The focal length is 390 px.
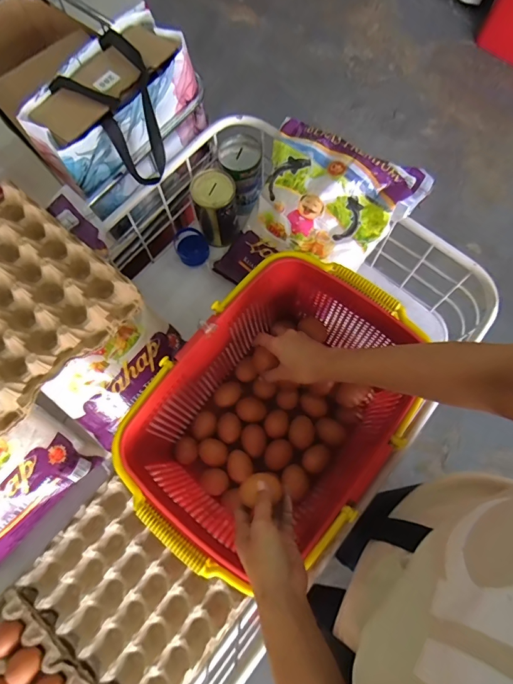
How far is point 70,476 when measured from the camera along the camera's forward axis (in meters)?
0.656

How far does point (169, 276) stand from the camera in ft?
2.789

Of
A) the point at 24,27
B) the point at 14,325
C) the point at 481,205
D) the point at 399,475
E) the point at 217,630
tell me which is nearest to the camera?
the point at 14,325

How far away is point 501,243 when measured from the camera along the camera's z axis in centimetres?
160.8

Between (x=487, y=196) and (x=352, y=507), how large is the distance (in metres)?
1.635

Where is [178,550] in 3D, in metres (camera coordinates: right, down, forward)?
(-0.093, 0.249, 0.471)

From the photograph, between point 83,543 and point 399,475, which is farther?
point 399,475

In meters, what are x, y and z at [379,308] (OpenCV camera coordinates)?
(0.173, -0.047, 0.557)

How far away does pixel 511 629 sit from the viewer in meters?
0.221

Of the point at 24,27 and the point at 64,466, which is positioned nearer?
the point at 64,466

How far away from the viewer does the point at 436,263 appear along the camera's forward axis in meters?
0.713

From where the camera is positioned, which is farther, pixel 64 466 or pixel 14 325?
pixel 64 466

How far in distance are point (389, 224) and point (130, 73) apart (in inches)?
20.02

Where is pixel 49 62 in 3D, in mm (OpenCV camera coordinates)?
(-448, -603, 850)

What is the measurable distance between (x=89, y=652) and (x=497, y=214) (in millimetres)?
1895

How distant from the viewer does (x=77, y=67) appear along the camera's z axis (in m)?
0.679

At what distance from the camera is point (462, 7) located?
2.074 m

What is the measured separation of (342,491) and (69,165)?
0.682 meters

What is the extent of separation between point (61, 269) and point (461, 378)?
1.776 feet

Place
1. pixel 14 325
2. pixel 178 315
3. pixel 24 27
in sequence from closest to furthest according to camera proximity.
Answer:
1. pixel 14 325
2. pixel 178 315
3. pixel 24 27

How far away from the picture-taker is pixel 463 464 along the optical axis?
49.44 inches

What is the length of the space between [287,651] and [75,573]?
462 mm

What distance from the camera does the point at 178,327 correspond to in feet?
2.555
